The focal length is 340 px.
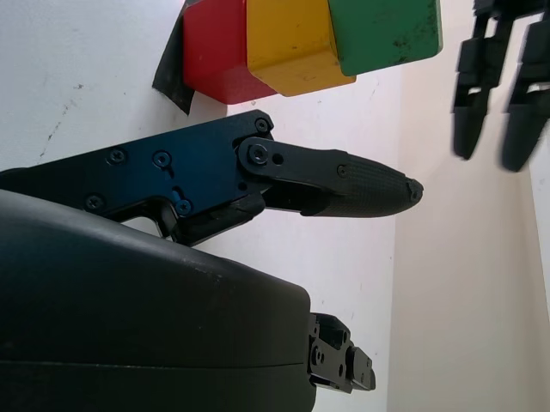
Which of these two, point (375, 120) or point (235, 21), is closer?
point (235, 21)

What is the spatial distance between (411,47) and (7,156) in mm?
173

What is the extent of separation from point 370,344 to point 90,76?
445mm

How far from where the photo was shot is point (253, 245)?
10.71 inches

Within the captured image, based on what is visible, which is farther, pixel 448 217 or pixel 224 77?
pixel 448 217

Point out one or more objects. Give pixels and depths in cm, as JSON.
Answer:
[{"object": "red block", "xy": [216, 46], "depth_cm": 18.9}]

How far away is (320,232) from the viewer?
36.1 cm

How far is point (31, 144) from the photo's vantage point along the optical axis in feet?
0.444

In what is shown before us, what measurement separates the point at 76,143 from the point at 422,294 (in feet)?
1.683

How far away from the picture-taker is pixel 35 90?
0.138 meters

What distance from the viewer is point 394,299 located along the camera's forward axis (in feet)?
1.763

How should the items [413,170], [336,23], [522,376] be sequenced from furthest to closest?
[413,170] > [522,376] > [336,23]

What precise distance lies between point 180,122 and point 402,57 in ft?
0.415

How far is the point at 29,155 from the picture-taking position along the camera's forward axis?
134 mm

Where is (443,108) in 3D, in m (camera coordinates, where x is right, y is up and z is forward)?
(0.299, 0.182, 0.620)

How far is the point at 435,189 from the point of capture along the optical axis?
57.4 centimetres

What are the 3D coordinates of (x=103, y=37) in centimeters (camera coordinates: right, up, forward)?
(-8.7, 8.3, 16.3)

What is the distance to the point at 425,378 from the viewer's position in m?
0.483
